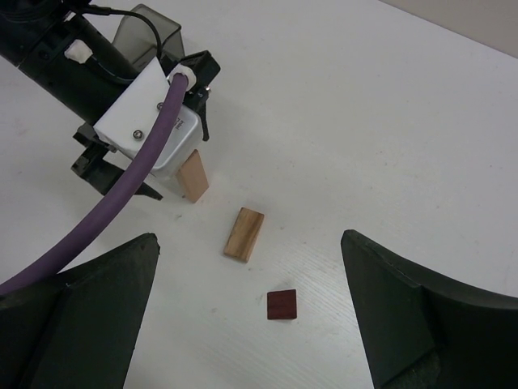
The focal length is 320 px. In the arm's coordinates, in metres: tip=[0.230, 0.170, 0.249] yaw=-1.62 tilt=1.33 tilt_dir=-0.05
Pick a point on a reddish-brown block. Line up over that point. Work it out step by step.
Reddish-brown block: at (281, 305)
Where the gripper would land: (252, 305)
Gap right in the image ≈ 0.031 m
Gap up in the image ≈ 0.001 m
Image right, in the arm's axes = (cos(yaw), sin(yaw)) = (cos(-1.62), sin(-1.62)) = (-0.049, -0.999)
Image up, in the arm's axes = (-sin(yaw), cos(yaw)) = (0.999, -0.049)
Move = gap right × image right + gap up × image up = 0.031 × (-0.049, -0.999) + 0.001 × (0.999, -0.049) = (-0.001, -0.031) m
Goal = tip + move = (0.230, 0.170) + (-0.001, -0.031) = (0.229, 0.139) m
Distance to move = √((-0.001)² + (-0.031)²) = 0.031 m
Lined up before the move (within 0.02 m)? 0.031 ≥ 0.02, so no
